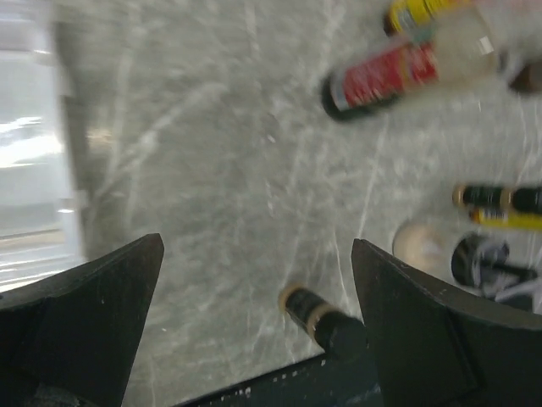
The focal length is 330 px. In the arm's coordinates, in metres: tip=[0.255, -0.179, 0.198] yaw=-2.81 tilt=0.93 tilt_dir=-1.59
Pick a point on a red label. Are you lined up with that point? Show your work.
Red label: at (405, 67)
Going straight down, the gripper lands at: (184, 217)
Offset right in the picture: about 0.143 m
Offset up in the picture: about 0.122 m
Picture right, in the arm's axes = (cos(yaw), sin(yaw)) = (cos(-2.81), sin(-2.81)) = (-0.946, -0.326)
Picture up, in the arm's axes = (-sin(yaw), cos(yaw)) = (0.326, -0.946)
Move = offset right * picture right + offset up * picture up = 0.143 * (-0.946, -0.326) + 0.122 * (0.326, -0.946) = (-0.096, -0.162) m
Goal = tip + move = (0.255, -0.179) + (-0.096, -0.162) = (0.159, -0.341) m
Length of the move = sqrt((-0.096)^2 + (-0.162)^2) = 0.188 m
Lined up (within 0.02 m)? 0.188 >= 0.02, so no
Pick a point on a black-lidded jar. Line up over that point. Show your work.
Black-lidded jar: at (340, 332)
Going straight down, the gripper lands at: (184, 217)
Offset right in the picture: about 0.109 m
Offset up in the picture: about -0.089 m
Picture right, in the arm's axes = (cos(yaw), sin(yaw)) = (cos(-2.81), sin(-2.81)) = (-0.946, -0.326)
Picture up, in the arm's axes = (-sin(yaw), cos(yaw)) = (0.326, -0.946)
Move = offset right * picture right + offset up * picture up = 0.109 * (-0.946, -0.326) + (-0.089) * (0.326, -0.946) = (-0.132, 0.049) m
Goal = tip + move = (0.255, -0.179) + (-0.132, 0.049) = (0.123, -0.130) m
Length of the move = sqrt((-0.132)^2 + 0.049^2) = 0.141 m
Lined up before moving (within 0.02 m)? 0.141 >= 0.02, so no
